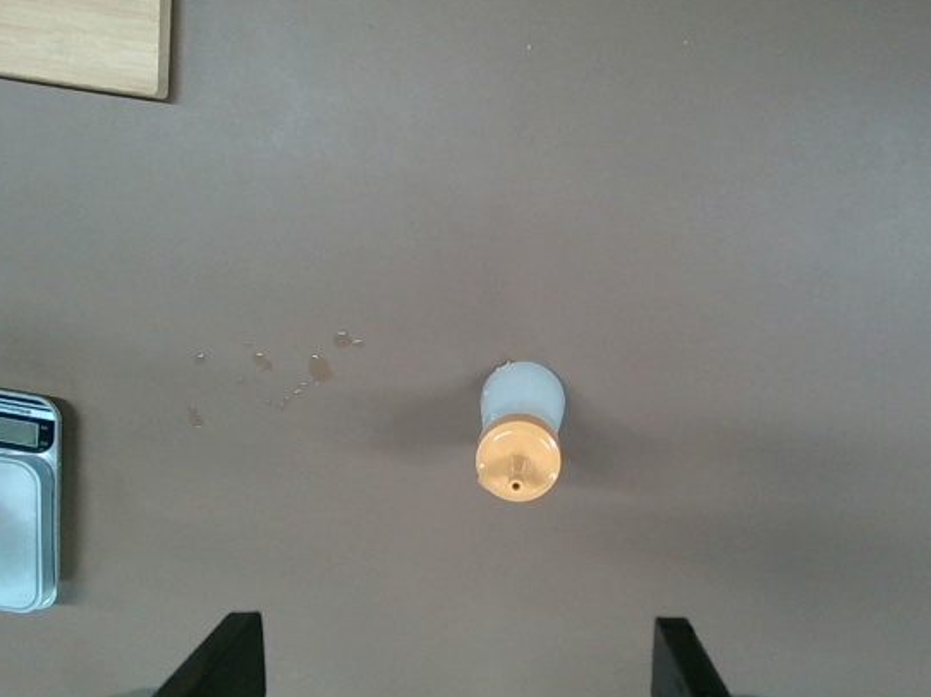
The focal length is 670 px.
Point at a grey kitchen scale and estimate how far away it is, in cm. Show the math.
Location: (6, 430)
Endpoints: (7, 390), (7, 610)
Size in the image = 610 - 390 = 220 px
Real size ≈ 19.8 cm
Depth = focal length · real size / size in the image = 670 · 19.8 / 220 = 60.3 cm
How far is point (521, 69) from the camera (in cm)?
51.0
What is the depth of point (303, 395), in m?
0.573
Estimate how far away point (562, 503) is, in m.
0.586
